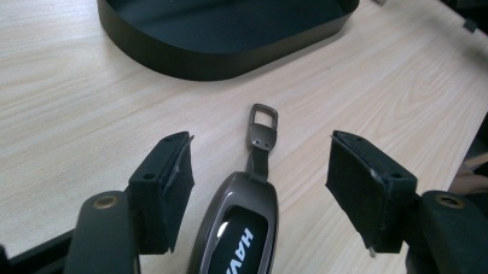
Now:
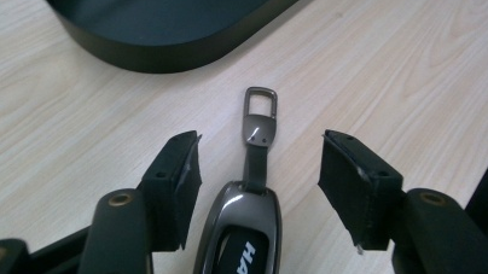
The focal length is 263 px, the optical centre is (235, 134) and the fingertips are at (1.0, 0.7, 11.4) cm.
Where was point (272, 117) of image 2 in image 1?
[273, 129]
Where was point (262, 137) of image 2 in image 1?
[265, 142]
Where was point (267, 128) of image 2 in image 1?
[269, 136]
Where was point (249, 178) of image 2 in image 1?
[253, 172]
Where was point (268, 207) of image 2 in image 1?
[269, 196]
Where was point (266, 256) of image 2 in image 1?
[264, 239]
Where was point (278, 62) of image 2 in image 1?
[279, 91]
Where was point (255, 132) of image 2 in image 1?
[259, 137]
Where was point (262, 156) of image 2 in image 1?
[264, 158]
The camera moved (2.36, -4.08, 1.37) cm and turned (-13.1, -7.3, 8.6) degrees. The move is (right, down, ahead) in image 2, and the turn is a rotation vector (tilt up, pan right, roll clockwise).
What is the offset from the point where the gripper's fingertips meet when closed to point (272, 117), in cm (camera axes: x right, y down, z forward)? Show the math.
Same point in image 1: (273, 129)
Lens distortion: small
Without the rotation = (273, 129) rotated by (13.1, 7.3, -8.6) degrees = (304, 58)
Shift in y = 58 - 117 = -59 px
Pixels from centre = 58 - 134 = -76 px
Depth = (focal length * move down - pixels from centre * move ahead) / shift = (263 * (-4.08) - (-76) * 1.37) / (-59) = (-1073.04 - (-104.12)) / (-59) = -968.92 / (-59) = 16.4 cm
Right of the camera = (x - centre x) * depth / focal length = (272 - 235) * 16.4 / 263 = 2.3 cm
Down from the camera = (y - centre y) * depth / focal length = (117 - 134) * 16.4 / 263 = -1.1 cm
Offset = (right, down, depth) - fingertips = (2.3, -1.1, 16.4) - (1.0, 0.7, 11.4) = (1.3, -1.8, 5.0) cm
Between the fingers? no
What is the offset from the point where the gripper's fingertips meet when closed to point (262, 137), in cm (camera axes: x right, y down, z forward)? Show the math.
Same point in image 1: (265, 142)
Lens distortion: small
Without the rotation = (265, 142) rotated by (13.1, 7.3, -8.6) degrees = (297, 73)
Shift in y = 73 - 137 = -64 px
Pixels from centre = 73 - 134 = -61 px
Depth = (focal length * move down - pixels from centre * move ahead) / shift = (263 * (-4.08) - (-61) * 1.37) / (-64) = (-1073.04 - (-83.57)) / (-64) = -989.47 / (-64) = 15.5 cm
Right of the camera = (x - centre x) * depth / focal length = (262 - 235) * 15.5 / 263 = 1.6 cm
Down from the camera = (y - centre y) * depth / focal length = (137 - 134) * 15.5 / 263 = 0.2 cm
Offset = (right, down, depth) - fingertips = (1.6, 0.2, 15.5) - (1.0, 0.7, 11.4) = (0.6, -0.5, 4.1) cm
Between the fingers? no
